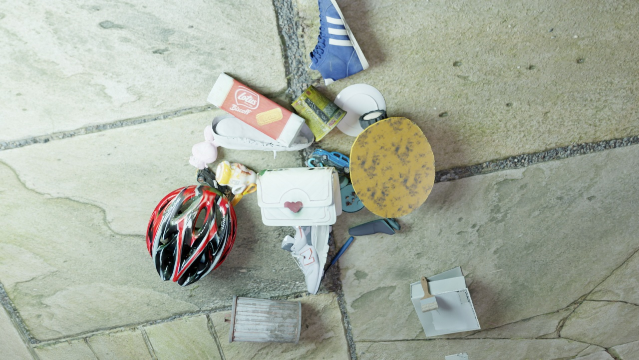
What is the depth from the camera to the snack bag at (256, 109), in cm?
105.9
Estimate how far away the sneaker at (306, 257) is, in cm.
125.7
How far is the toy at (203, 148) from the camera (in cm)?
112.8
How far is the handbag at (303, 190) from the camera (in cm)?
114.3
